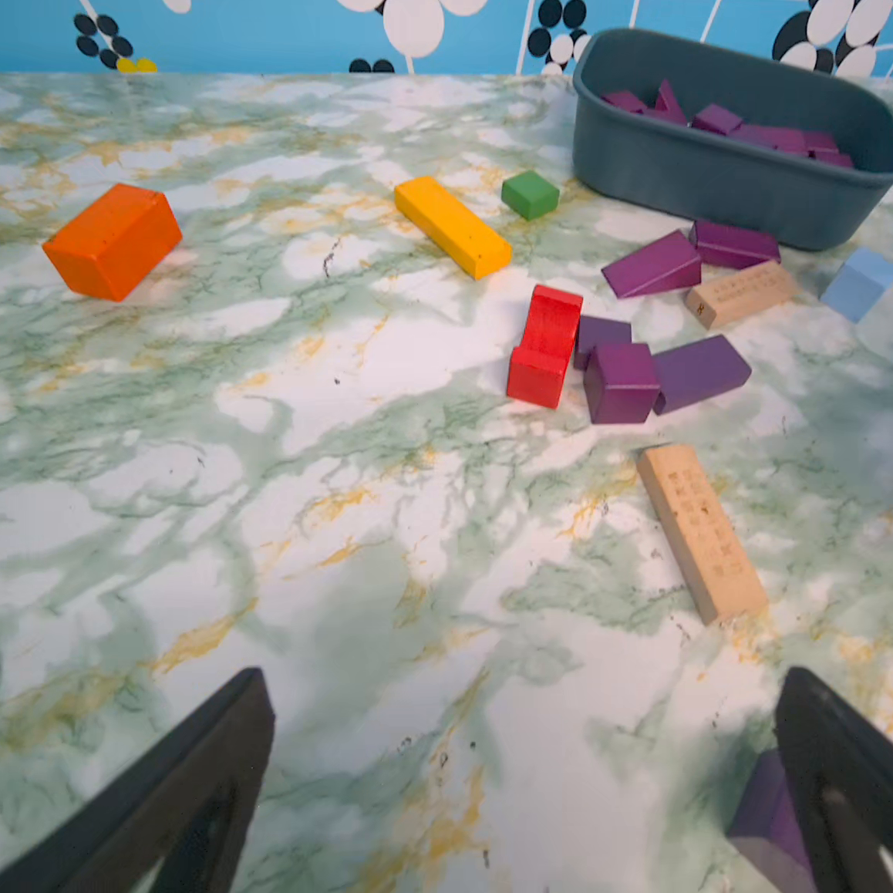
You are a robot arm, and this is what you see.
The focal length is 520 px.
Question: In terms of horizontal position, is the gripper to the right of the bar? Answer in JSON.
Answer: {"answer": false}

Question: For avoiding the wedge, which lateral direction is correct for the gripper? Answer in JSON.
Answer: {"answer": "left"}

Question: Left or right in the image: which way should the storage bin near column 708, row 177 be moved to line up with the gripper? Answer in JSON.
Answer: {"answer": "left"}

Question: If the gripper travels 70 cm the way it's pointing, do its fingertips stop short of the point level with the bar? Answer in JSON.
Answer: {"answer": false}

